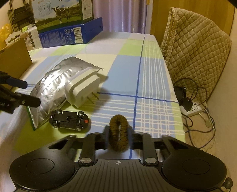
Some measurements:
Does the width of the white plug adapter at column 82, row 90 exceed 14 cm? no
